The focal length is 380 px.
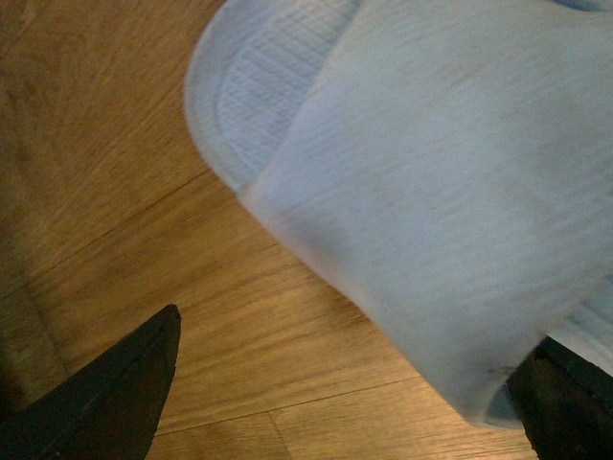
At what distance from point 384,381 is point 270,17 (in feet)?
0.46

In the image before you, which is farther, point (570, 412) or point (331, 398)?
point (331, 398)

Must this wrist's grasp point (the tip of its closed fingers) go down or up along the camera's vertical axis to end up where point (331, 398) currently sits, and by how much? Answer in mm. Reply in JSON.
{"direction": "down", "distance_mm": 48}

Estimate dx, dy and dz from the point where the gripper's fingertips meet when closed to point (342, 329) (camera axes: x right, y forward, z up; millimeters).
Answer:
(7, 55, -16)

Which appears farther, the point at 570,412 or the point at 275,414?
the point at 275,414

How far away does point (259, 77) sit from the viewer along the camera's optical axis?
123 mm

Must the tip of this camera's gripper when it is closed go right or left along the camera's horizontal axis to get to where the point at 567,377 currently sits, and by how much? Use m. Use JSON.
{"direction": "right", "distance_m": 0.044}

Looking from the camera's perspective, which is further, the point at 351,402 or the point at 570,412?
the point at 351,402

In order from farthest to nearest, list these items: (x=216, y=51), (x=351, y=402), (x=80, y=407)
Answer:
(x=351, y=402)
(x=216, y=51)
(x=80, y=407)

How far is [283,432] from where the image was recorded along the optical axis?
0.581ft

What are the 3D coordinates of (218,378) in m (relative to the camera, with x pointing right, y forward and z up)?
(-0.043, 0.185, -0.070)

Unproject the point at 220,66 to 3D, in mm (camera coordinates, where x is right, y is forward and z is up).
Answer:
(-29, 128, 57)

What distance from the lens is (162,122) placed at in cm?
16.2

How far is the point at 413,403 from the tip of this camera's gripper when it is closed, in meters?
0.08

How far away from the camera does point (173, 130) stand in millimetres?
160

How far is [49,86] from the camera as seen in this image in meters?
0.18

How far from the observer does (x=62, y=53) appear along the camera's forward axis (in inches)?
6.87

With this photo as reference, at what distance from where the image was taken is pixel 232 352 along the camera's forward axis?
17.9 centimetres

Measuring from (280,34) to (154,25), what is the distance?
0.218 feet

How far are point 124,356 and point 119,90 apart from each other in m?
0.14

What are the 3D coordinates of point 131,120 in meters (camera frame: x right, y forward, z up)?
(-0.078, 0.168, 0.051)

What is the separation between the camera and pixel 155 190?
0.17 metres

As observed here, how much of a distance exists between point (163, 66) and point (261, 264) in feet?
0.30

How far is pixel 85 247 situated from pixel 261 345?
0.11 m

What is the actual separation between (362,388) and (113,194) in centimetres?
14.6

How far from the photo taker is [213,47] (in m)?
0.13

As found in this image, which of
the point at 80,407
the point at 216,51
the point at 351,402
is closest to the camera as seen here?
the point at 80,407
